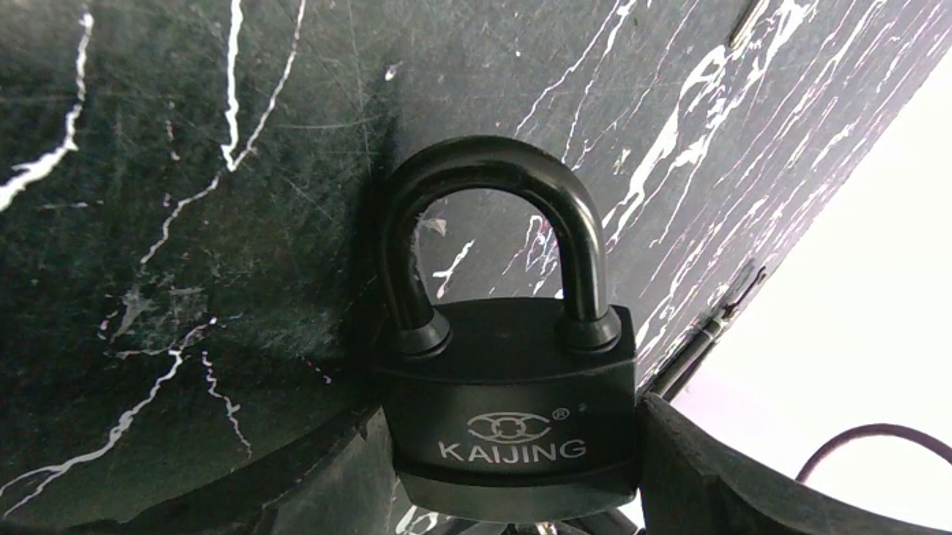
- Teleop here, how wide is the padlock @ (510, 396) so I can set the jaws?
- roughly 2.0 inches
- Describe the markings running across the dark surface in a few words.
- Irregular white veins
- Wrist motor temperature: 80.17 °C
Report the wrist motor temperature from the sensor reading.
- The wrist motor temperature is 80.17 °C.
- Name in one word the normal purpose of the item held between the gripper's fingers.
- Locking
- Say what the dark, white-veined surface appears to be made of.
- It appears to be made of marble or a similar veined stone.
